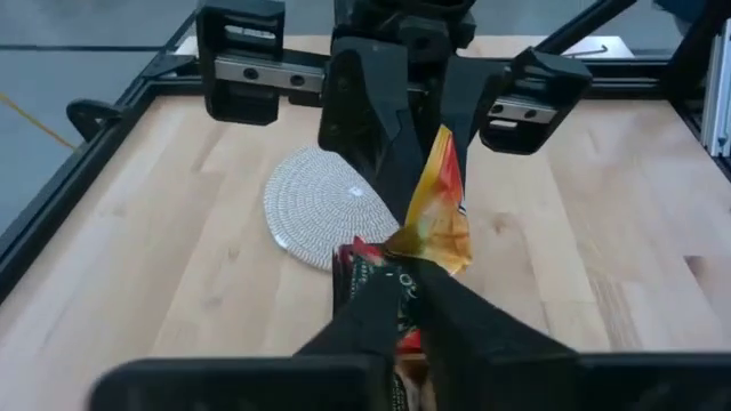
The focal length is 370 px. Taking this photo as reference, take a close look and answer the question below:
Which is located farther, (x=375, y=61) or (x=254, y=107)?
(x=254, y=107)

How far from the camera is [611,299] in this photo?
31.7 cm

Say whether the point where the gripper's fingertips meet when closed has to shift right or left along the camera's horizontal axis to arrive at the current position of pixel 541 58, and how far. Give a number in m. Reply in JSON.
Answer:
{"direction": "right", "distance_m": 0.073}

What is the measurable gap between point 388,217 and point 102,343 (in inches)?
10.85

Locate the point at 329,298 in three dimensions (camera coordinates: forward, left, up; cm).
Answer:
(32.7, 3.4, -7.9)

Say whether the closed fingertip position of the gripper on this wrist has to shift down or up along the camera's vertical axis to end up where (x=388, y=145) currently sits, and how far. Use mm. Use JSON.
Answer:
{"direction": "up", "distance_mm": 43}

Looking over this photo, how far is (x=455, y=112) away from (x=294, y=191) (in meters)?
0.274

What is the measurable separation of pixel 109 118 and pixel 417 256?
517mm

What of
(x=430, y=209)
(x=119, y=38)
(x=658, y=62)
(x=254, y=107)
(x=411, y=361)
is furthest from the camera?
(x=119, y=38)

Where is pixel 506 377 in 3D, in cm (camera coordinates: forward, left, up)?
(5.2, -1.9, -2.4)

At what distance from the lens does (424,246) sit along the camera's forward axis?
120 mm

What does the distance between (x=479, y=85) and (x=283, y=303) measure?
24.9cm

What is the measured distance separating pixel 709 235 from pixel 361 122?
384 mm

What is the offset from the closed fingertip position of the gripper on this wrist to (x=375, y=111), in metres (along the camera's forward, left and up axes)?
(0.036, 0.007, 0.058)

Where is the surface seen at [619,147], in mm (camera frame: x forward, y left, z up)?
(433, -297, 73)

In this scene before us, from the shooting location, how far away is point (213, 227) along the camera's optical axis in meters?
0.382

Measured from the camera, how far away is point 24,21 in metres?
2.646

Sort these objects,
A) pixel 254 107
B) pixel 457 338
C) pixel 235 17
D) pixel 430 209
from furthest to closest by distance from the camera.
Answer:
pixel 254 107 → pixel 235 17 → pixel 430 209 → pixel 457 338

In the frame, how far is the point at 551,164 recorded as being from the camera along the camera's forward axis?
1.379 feet

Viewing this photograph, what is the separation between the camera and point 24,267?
35.5 centimetres

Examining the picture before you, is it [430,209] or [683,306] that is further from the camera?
[683,306]

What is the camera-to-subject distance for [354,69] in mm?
151

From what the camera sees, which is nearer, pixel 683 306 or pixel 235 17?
pixel 235 17

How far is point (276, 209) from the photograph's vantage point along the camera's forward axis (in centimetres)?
38.6

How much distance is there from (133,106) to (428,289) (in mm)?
549

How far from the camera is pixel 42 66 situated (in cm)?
224.5

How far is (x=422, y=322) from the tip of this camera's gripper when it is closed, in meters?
0.017
